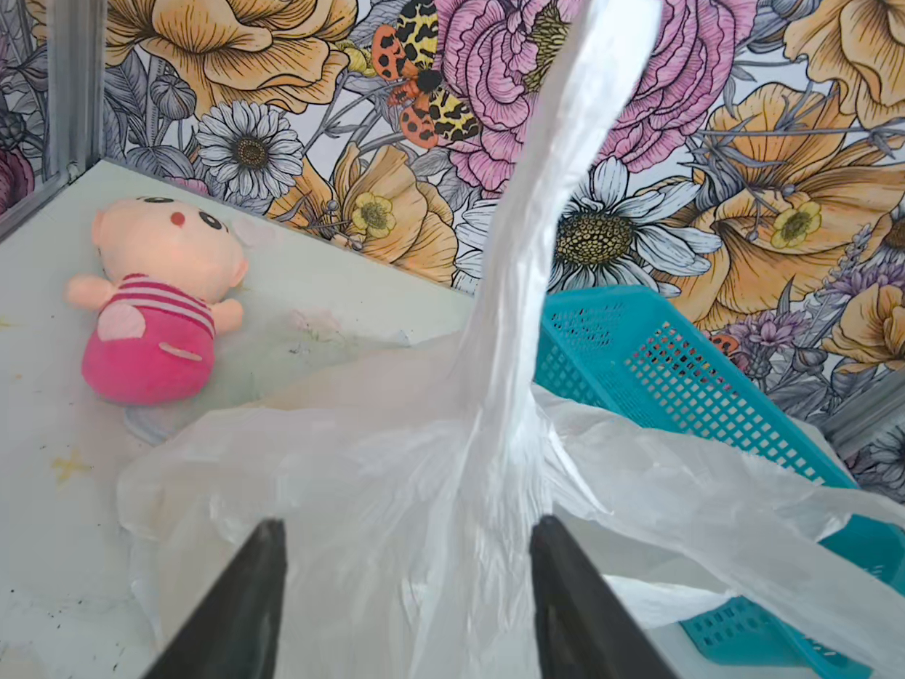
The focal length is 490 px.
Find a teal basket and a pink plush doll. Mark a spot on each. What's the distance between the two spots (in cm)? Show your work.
Teal basket: pixel (629, 360), depth ≈ 68.5 cm
Pink plush doll: pixel (169, 251), depth ≈ 39.2 cm
Gap in the image plane ≈ 51.4 cm
Depth gap = 68.5 - 39.2 = 29.3 cm
Straight-line distance = √(gap in the image plane² + depth gap²) = √(51.4² + 29.3²) = 59.2 cm
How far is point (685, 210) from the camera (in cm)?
62.3
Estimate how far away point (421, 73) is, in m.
0.54
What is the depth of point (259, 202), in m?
0.63
